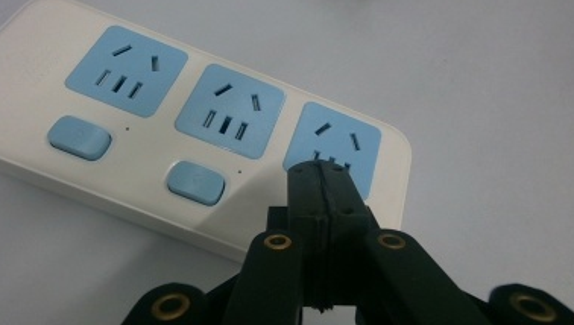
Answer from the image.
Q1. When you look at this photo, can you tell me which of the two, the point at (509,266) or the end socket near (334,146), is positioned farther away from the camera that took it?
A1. That would be the point at (509,266).

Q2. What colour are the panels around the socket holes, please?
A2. Light blue.

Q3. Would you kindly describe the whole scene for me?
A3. A white power strip with light blue socket panels and blue switches lies on a plain, pale grey surface. A black gripper with brass-coloured rings at its joints reaches in from the bottom of the view, with its tip in front of the socket panel on the right.

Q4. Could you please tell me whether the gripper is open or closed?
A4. It looks closed.

